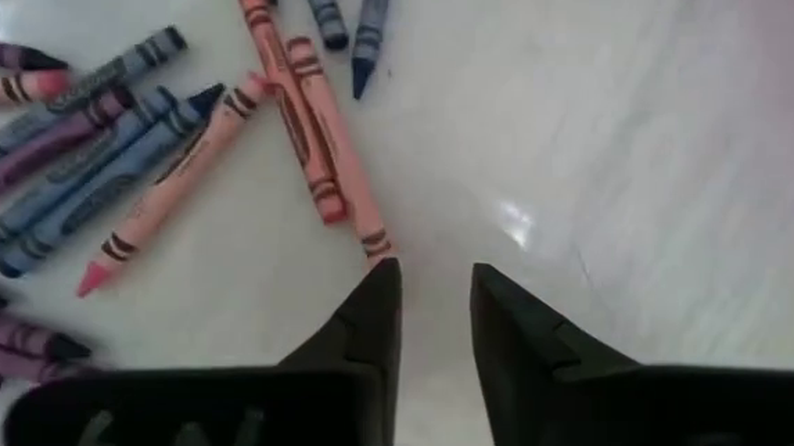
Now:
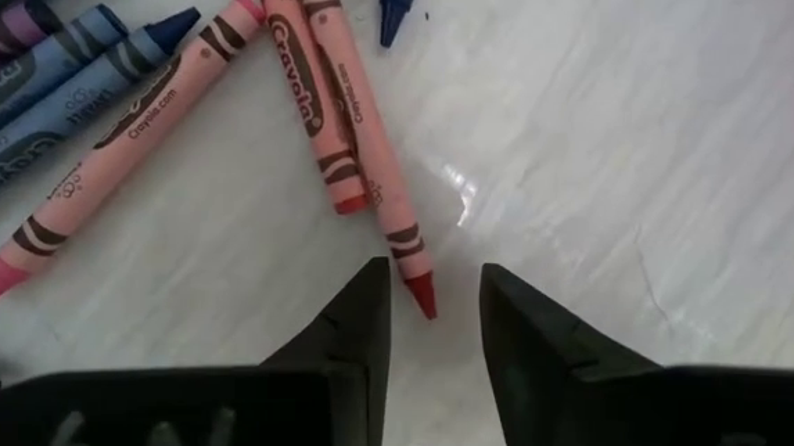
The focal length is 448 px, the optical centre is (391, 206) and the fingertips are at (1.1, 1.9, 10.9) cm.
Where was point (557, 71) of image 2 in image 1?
[496, 109]
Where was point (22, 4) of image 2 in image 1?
[111, 90]
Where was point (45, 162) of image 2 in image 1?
[123, 196]
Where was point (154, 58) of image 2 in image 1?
[194, 120]
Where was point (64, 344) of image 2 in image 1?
[136, 326]
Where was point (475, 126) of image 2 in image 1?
[432, 154]
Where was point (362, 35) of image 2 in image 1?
[341, 92]
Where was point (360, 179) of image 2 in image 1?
[339, 197]
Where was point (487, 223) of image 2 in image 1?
[441, 226]
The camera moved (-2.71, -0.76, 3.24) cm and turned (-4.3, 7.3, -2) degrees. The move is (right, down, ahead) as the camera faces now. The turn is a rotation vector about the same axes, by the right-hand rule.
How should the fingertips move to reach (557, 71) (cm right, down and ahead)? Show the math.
In image 1: (496, 109)
Lens distortion: small
Corrected for the turn = (496, 109) rotated by (4.3, -7.3, 2) degrees = (442, 78)
Parallax in x = 442 − 557 = -115 px
Pixels from centre = 442 − 391 = 51 px
Depth = (focal length × move right − pixels from centre × move ahead) ÷ parallax = (448 × (-2.71) − 51 × 3.24) ÷ (-115) = (-1214.08 − 165.24) ÷ (-115) = -1379.32 ÷ (-115) = 12.0 cm
Right of the camera = (x − centre x) × depth ÷ focal length = (557 − 391) × 12.0 ÷ 448 = 4.4 cm
Down from the camera = (y − centre y) × depth ÷ focal length = (71 − 206) × 12.0 ÷ 448 = -3.6 cm
Offset = (right, down, depth) − fingertips = (4.4, -3.6, 12.0) − (1.1, 1.9, 10.9) = (3.3, -5.5, 1.1) cm
Between the fingers? no
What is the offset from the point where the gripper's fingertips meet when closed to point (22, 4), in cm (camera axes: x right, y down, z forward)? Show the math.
In image 1: (111, 90)
Lens distortion: small
Corrected for the turn = (111, 90) rotated by (4.3, -7.3, 2) degrees = (21, 28)
Parallax in y = 28 − 4 = 24 px
Pixels from centre = 28 − 206 = -178 px
Depth = (focal length × move down − pixels from centre × move ahead) ÷ parallax = (448 × (-0.76) − (-178) × 3.24) ÷ 24 = (-340.48 − (-576.72)) ÷ 24 = 236.24 ÷ 24 = 9.8 cm
Right of the camera ≈ -8.2 cm
Down from the camera ≈ -4.5 cm
Offset = (right, down, depth) − fingertips = (-8.2, -4.5, 9.8) − (1.1, 1.9, 10.9) = (-9.3, -6.4, -1.1) cm
Between the fingers? no
